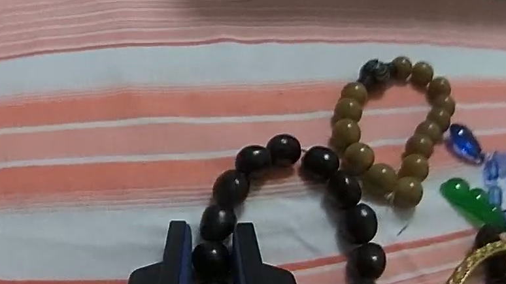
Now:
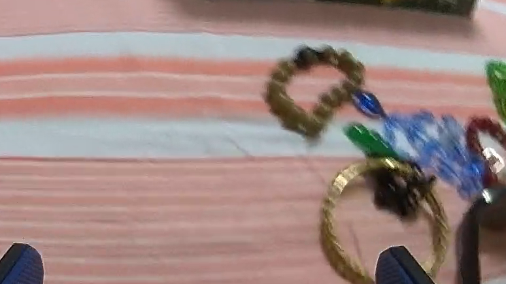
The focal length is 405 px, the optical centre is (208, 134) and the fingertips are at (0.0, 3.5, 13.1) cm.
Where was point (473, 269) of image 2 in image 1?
out of view
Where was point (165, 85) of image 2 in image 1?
[178, 138]
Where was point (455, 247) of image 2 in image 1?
out of view
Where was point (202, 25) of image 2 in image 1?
[223, 31]
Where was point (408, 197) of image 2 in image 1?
out of view
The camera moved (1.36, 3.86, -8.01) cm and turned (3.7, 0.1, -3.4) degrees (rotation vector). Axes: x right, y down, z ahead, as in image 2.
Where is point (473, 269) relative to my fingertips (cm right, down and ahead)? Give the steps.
Same point in image 1: out of view, so can't triangulate
Depth by eye ≈ 15.1 cm
Right of the camera ≈ 12.4 cm
Down from the camera ≈ 6.3 cm
From the fingertips = (right, down, depth) − fingertips = (12.4, 6.3, 15.1) − (0.0, 3.5, 13.1) = (12.4, 2.8, 2.0) cm
Between the fingers? no
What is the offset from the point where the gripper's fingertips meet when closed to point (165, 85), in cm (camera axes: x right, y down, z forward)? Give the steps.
Same point in image 1: (178, 138)
Lens distortion: small
Without the rotation = (178, 138) rotated by (-3.7, -0.1, 3.4) degrees = (176, 162)
Shift in y = 162 − 85 = 77 px
Pixels from centre = 162 − 134 = 28 px
Depth = (focal length × move down − pixels from centre × move ahead) / shift = (405 × 3.86 − 28 × (-8.01)) / 77 = (1563.3 − (-224.28)) / 77 = 1787.58 / 77 = 23.2 cm
Right of the camera = (x − centre x) × depth / focal length = (165 − 208) × 23.2 / 405 = -2.5 cm
Down from the camera = (y − centre y) × depth / focal length = (85 − 134) × 23.2 / 405 = -2.8 cm
From the fingertips = (right, down, depth) − fingertips = (-2.5, -2.8, 23.2) − (0.0, 3.5, 13.1) = (-2.5, -6.3, 10.1) cm
Between the fingers? no
